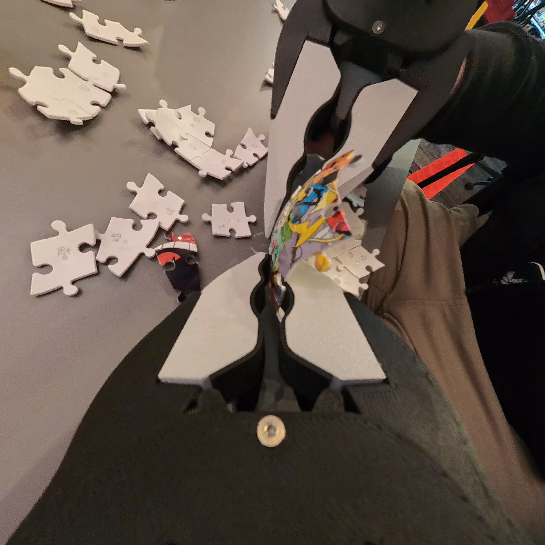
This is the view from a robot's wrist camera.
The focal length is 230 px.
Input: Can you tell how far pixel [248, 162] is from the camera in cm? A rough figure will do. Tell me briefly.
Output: 19 centimetres from the camera.
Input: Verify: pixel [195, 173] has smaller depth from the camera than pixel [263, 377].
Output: no
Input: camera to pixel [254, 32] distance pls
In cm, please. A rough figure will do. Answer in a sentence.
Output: It's 26 centimetres away.
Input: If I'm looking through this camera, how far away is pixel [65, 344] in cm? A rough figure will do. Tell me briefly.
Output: Estimated at 11 centimetres.
